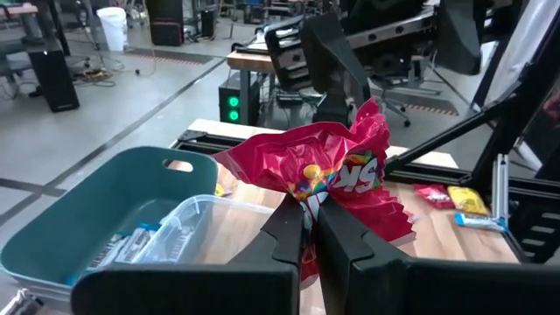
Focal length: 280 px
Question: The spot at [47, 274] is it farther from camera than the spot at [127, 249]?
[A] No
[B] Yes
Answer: A

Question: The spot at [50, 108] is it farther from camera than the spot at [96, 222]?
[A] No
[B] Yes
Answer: B

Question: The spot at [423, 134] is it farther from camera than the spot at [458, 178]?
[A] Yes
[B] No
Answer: A

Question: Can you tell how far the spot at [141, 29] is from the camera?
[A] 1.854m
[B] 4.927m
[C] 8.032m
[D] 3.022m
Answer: B

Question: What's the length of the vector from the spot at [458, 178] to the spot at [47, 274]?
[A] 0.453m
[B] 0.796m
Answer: B

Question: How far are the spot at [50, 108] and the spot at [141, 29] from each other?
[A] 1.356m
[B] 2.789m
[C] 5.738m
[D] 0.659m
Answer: B

